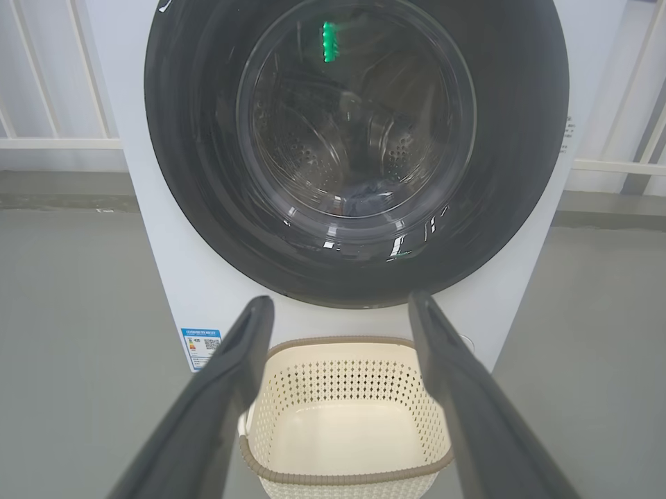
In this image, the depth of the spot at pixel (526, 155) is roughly 373 millimetres.
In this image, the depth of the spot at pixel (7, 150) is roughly 1170 millimetres.
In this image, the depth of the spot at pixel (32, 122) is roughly 1075 millimetres.
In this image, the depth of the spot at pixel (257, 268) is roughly 468 millimetres.
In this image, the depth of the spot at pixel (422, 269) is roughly 453 millimetres.
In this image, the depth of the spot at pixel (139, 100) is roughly 392 millimetres.
